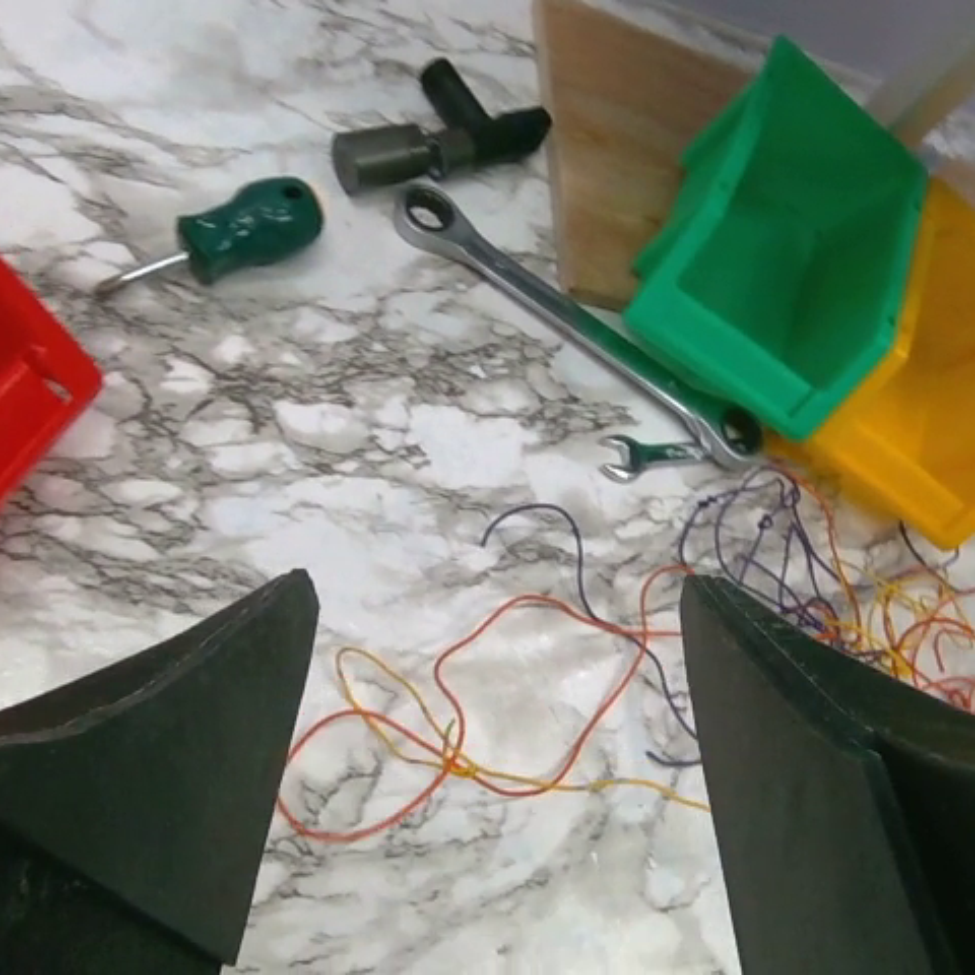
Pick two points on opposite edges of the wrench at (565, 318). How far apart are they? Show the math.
Real size ≈ 22.8 cm
Opposite edges: (399, 198), (755, 455)
Size in pixels = √((755 - 399)² + (455 - 198)²) = 439 px
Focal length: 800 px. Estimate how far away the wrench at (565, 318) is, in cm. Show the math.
Distance from the camera = focal length × real size / size in pixels = 800 × 22.8 / 439 = 41.5 cm
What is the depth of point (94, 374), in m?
0.273
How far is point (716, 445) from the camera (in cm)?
42.4
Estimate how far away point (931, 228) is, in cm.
44.1
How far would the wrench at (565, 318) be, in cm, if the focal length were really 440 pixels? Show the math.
Distance from the camera = focal length × real size / size in pixels = 440 × 22.8 / 439 = 22.9 cm
